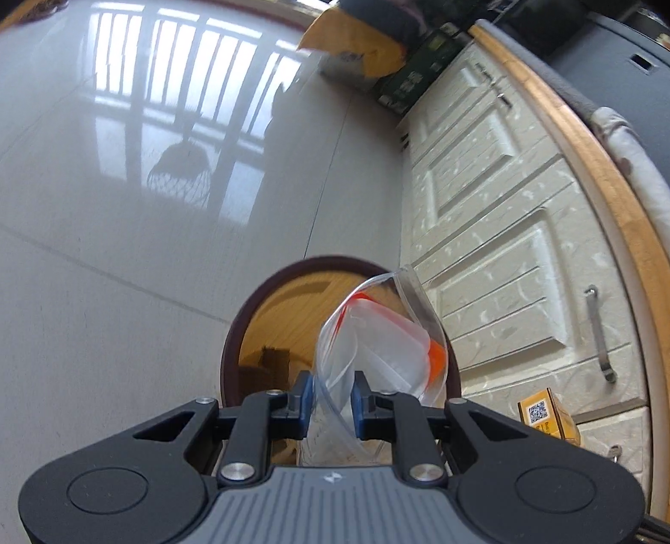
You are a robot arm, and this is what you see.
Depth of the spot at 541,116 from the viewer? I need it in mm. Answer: 409
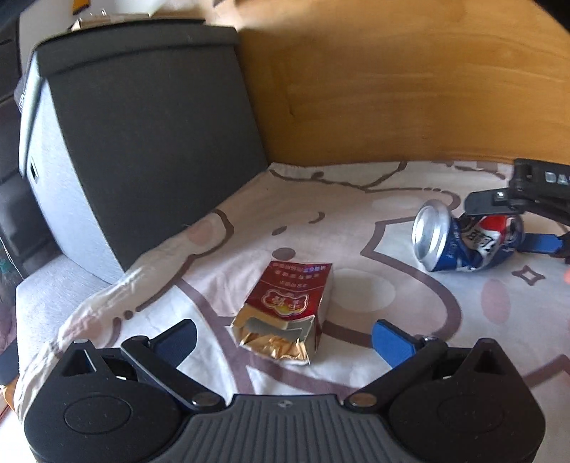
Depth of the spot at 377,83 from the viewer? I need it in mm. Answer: 341
